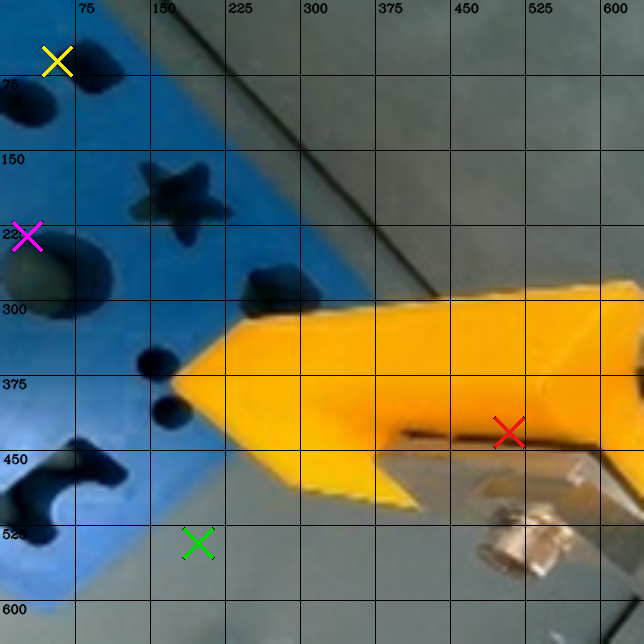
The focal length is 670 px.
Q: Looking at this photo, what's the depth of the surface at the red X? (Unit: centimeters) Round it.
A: 12
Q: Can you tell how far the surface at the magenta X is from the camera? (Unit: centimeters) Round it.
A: 33
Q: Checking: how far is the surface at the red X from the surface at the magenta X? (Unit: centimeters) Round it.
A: 26
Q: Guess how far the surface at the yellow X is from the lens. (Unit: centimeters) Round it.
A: 36
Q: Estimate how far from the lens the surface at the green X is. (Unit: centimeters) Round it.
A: 41
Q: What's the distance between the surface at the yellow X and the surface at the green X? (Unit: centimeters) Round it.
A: 28
